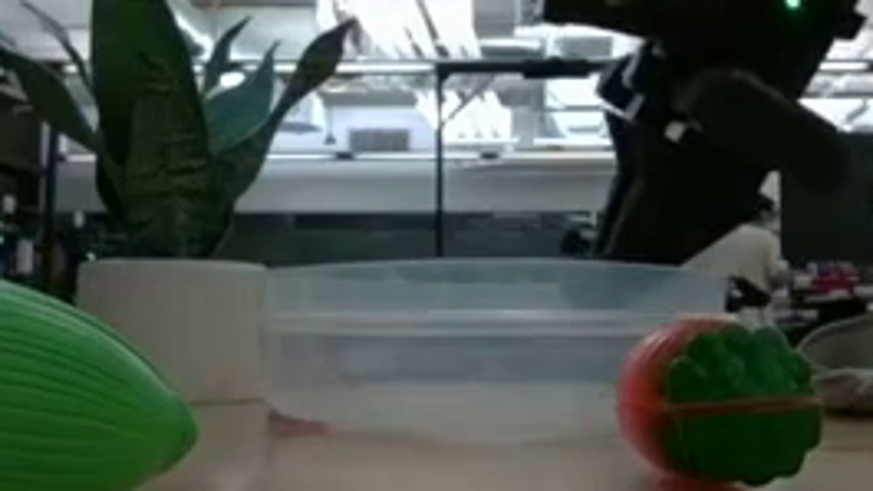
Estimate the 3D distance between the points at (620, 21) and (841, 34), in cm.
8.3
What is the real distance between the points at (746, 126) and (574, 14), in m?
0.089
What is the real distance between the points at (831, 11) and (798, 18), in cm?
1.5
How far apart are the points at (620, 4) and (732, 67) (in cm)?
5.9
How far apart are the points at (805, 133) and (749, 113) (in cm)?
1.9
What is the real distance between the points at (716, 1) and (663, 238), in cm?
8.9
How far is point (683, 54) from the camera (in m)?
0.388
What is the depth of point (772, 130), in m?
0.330
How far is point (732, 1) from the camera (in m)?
0.394
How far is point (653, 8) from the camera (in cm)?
38.9
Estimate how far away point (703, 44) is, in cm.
38.9
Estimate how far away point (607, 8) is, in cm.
38.7
